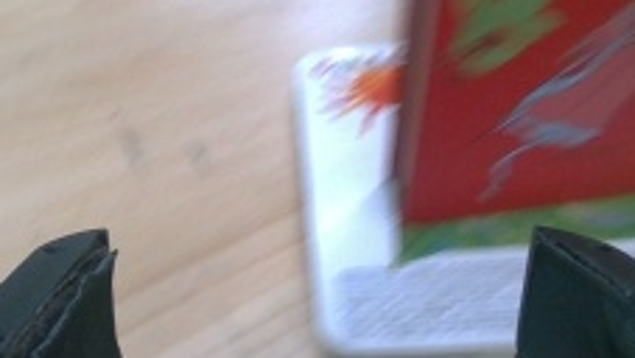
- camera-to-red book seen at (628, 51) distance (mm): 161
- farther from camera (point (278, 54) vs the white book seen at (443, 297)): point (278, 54)
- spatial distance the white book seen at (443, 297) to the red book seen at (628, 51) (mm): 77
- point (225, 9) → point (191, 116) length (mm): 70
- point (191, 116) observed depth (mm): 235
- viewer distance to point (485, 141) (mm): 172
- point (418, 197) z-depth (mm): 183
